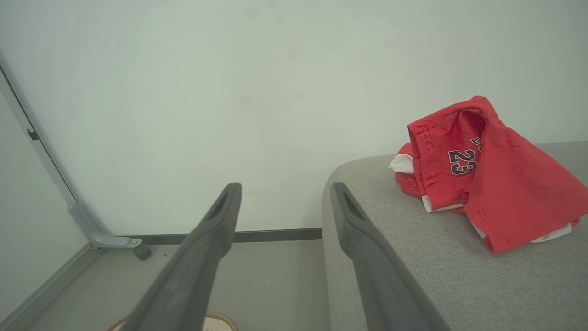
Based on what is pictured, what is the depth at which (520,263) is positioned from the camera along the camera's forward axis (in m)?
0.250

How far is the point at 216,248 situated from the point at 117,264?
39.67 inches

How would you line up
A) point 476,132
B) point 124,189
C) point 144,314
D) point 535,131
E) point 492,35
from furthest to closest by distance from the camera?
1. point 124,189
2. point 535,131
3. point 492,35
4. point 476,132
5. point 144,314

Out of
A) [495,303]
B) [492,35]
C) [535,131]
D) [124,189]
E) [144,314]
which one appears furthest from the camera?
[124,189]

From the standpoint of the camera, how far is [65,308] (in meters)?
0.669

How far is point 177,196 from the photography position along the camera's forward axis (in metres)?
0.768

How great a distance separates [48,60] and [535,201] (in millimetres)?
1072

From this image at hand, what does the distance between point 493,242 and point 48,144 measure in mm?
1149

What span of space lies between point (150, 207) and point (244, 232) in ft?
1.138

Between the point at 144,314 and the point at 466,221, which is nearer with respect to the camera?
the point at 144,314

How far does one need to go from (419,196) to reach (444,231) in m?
0.074

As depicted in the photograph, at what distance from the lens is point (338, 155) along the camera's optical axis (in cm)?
65.2

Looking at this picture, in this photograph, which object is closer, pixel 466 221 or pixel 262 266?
pixel 466 221

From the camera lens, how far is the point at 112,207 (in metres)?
0.812

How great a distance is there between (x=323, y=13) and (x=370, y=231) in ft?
1.843

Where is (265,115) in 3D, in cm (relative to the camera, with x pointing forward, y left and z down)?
(61.0, 7.8, -18.4)

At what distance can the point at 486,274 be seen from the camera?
0.251 meters

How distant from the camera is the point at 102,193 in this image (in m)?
0.785

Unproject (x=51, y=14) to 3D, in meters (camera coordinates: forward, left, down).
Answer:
(0.516, 0.611, -0.422)

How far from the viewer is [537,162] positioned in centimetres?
25.8

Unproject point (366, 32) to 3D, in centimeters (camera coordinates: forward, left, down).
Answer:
(49.8, -16.1, -33.7)

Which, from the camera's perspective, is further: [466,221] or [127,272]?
[127,272]

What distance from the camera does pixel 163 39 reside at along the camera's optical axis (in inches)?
21.08
